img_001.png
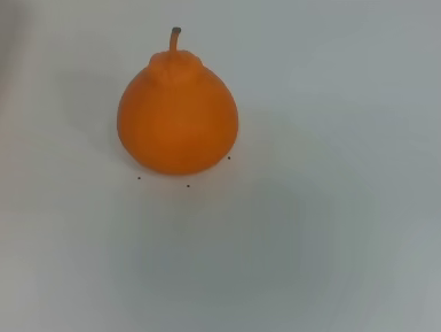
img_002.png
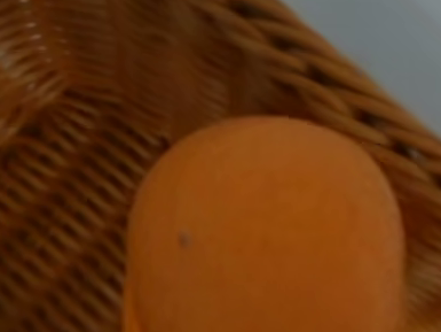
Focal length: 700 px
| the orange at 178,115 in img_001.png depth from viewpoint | 0.457 m |
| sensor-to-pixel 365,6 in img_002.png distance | 0.240 m |
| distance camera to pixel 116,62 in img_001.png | 0.581 m |
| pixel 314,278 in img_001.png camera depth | 0.436 m |
